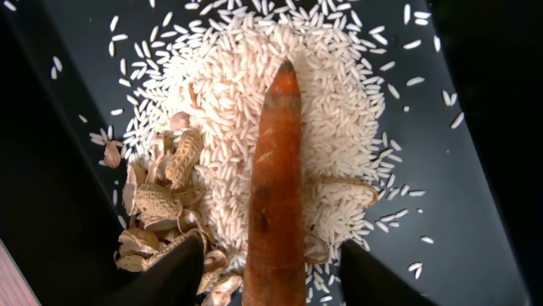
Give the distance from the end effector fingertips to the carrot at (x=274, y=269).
0.8 centimeters

